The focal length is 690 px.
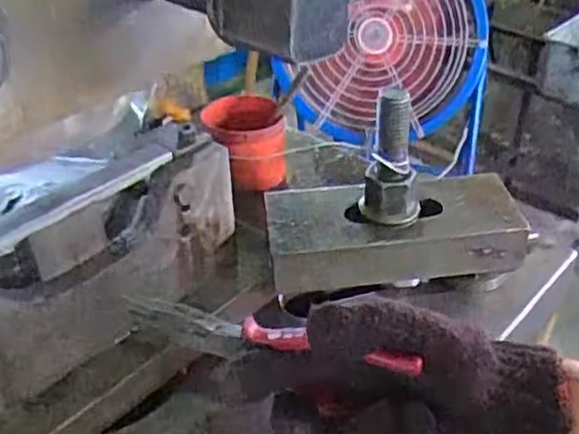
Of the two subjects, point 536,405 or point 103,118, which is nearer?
point 536,405

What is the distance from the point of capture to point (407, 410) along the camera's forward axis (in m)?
0.359

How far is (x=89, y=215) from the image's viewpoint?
465 millimetres

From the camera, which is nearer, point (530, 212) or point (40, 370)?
point (40, 370)

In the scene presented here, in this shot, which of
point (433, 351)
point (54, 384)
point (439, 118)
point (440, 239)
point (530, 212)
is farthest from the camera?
point (530, 212)

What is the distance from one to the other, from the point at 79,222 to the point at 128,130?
107 mm

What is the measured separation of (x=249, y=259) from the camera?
56.1 centimetres

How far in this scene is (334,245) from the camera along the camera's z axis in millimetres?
516

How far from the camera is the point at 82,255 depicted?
1.527 feet

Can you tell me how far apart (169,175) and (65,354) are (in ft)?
0.441

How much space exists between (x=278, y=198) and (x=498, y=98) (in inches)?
74.98

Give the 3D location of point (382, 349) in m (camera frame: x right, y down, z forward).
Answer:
(0.047, 0.067, 0.349)

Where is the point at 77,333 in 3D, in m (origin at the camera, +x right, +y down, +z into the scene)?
(-0.134, 0.075, 0.459)

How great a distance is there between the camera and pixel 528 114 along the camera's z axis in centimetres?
226.8

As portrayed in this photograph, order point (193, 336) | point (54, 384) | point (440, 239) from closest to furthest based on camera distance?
1. point (193, 336)
2. point (54, 384)
3. point (440, 239)

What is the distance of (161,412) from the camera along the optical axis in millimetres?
478

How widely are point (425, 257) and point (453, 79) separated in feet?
3.646

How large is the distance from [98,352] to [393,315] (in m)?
0.222

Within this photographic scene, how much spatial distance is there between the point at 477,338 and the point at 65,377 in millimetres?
267

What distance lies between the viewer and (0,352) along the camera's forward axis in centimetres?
42.9

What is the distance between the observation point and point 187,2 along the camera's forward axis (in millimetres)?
257

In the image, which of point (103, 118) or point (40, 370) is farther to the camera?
point (103, 118)

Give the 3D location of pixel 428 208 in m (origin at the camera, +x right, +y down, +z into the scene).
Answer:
(0.110, -0.007, 0.544)
